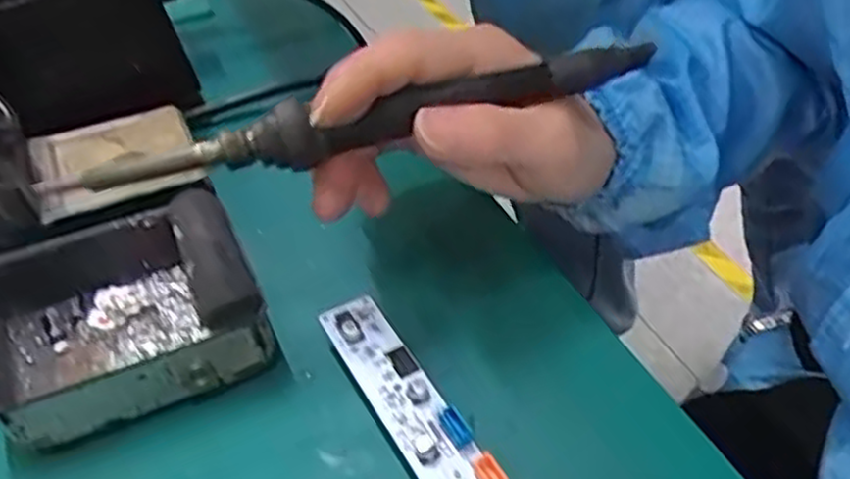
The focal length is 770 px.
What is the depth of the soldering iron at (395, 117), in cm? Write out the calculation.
Edge pixels: (80, 175), (602, 85)
True span across the line of sight ≈ 18.1 cm
Span in pixels = √((602 - 80)² + (175 - 85)²) = 530 px
Depth = focal length · true span / span in pixels = 770 · 18.1 / 530 = 26.3 cm
